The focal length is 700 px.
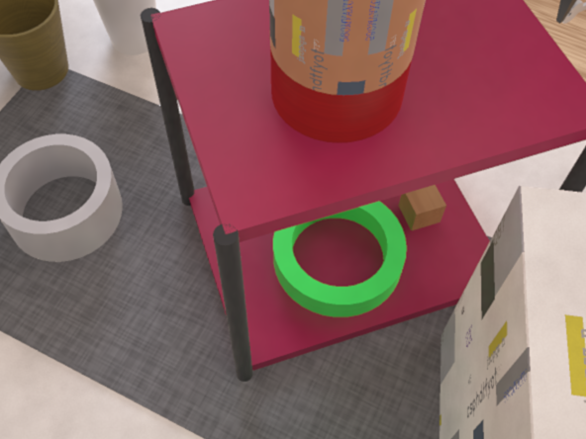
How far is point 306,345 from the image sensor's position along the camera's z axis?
542 mm

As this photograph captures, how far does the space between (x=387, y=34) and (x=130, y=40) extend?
1.423ft

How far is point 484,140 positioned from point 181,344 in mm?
291

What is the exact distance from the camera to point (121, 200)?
61.7 cm

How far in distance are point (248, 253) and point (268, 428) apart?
14.1 cm

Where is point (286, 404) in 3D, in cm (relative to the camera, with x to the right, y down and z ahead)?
(-0.5, 13.9, 53.1)

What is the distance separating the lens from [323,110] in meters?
0.364

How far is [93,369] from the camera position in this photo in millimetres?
542

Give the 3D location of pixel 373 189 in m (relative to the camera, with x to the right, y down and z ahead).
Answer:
(0.042, -0.016, 0.370)

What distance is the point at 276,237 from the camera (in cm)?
56.2

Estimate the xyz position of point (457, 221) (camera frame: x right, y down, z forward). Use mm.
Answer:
(139, 2, 600)

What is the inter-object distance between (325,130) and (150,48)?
148 mm

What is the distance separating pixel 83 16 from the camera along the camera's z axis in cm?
74.1

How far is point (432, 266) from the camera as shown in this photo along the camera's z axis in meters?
0.578

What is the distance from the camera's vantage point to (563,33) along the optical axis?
1974 mm

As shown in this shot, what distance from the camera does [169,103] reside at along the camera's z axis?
1.638ft
